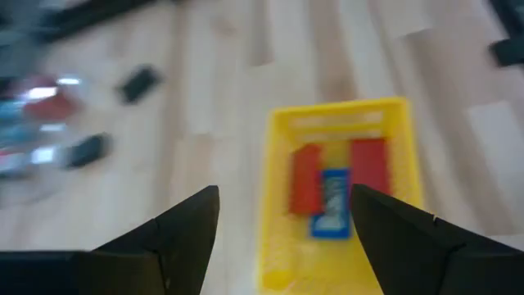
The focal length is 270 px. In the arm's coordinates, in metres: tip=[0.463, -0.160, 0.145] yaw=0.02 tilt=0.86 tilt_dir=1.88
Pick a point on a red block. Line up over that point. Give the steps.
Red block: at (306, 204)
Where the gripper would land: (327, 239)
Error right in the picture ≈ -0.011 m
Error up in the picture ≈ 0.026 m
Picture right, in the arm's axes = (cos(yaw), sin(yaw)) = (cos(0.02), sin(0.02)) = (1.000, 0.020)
Picture up, in the arm's axes = (-sin(yaw), cos(yaw)) = (-0.020, 1.000)
Move = error right × picture right + error up × picture up = -0.011 × (1.000, 0.020) + 0.026 × (-0.020, 1.000) = (-0.012, 0.026) m
New position = tip + move = (0.463, -0.160) + (-0.012, 0.026) = (0.451, -0.134) m
Distance to move = √((-0.012)² + 0.026²) = 0.029 m
Lined up before the move (within 0.02 m)? 0.029 ≥ 0.02, so no
